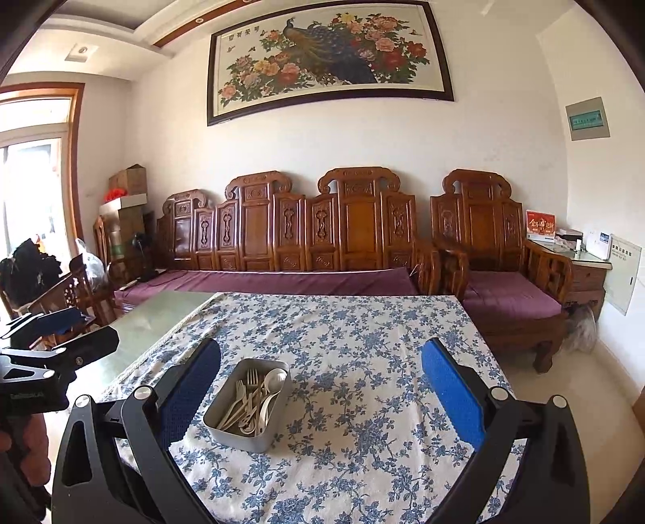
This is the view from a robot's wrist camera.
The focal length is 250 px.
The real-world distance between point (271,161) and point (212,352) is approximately 1726mm.
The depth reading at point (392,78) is 1224mm.
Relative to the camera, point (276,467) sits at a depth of 311mm.
